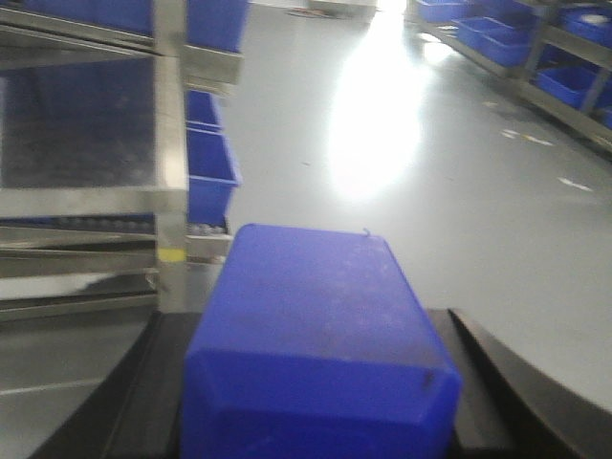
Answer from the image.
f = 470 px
<question>Estimate depth: the spot at (224, 413).</question>
<answer>6.8 cm</answer>
<question>How far is it from the spot at (17, 118) over to the spot at (102, 158)?</question>
<answer>16.9 cm</answer>
<question>What's the depth of the spot at (76, 272) in this frame?</question>
<answer>101.9 cm</answer>
<question>Could you work out the distance between the spot at (509, 440) and the spot at (443, 169)?</question>
<answer>236.6 cm</answer>
<question>What's the z-distance of the spot at (17, 118) from the camera?</question>
<answer>68.7 cm</answer>
